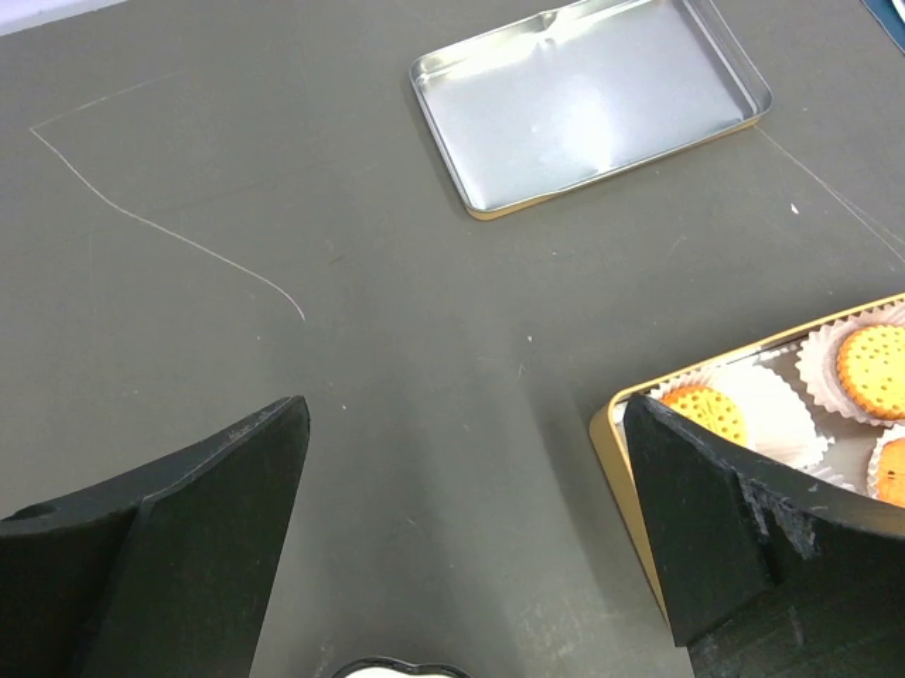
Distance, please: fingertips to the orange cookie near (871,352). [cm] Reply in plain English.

Roughly 23.4 cm.

